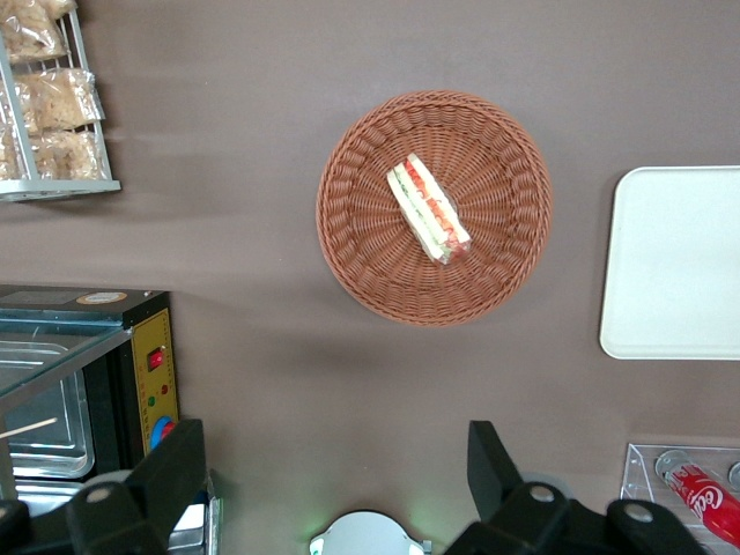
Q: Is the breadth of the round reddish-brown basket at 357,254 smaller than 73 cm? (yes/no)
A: yes
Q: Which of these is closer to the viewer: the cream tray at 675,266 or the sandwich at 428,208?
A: the sandwich
